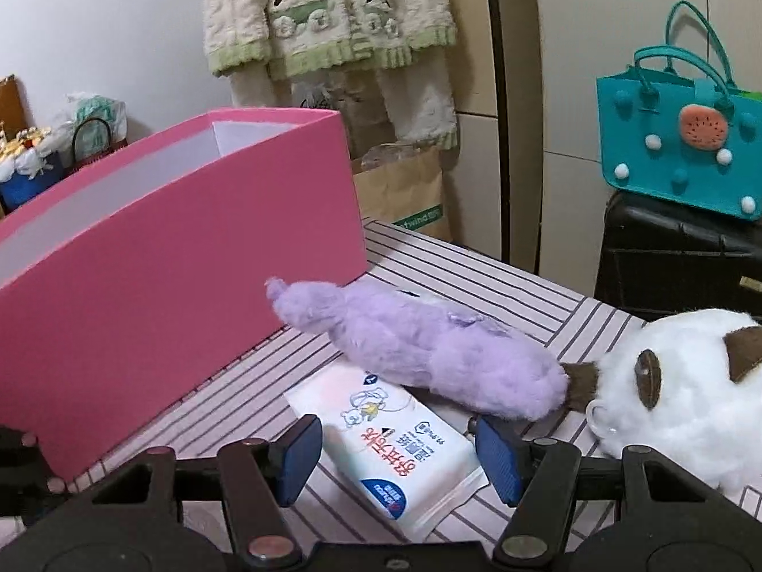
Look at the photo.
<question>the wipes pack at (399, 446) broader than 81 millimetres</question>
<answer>No.</answer>
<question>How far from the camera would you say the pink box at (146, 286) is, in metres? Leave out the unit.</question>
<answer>0.177</answer>
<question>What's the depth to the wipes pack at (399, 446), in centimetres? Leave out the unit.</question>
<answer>15.7</answer>
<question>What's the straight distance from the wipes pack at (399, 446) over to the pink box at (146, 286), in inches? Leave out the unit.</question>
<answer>5.4</answer>
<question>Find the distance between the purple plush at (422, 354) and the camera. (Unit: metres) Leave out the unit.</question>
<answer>0.157</answer>
